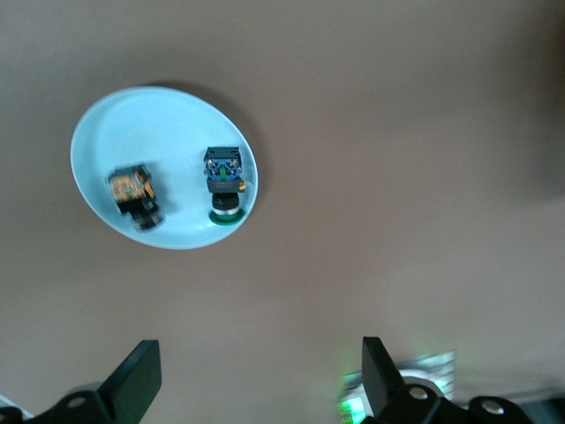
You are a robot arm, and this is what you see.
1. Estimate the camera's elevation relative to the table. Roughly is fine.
The camera is at 0.34 m.
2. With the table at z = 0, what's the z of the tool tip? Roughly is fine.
The drop is 0.24 m.
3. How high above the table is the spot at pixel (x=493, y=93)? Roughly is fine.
Its height is 0.00 m.
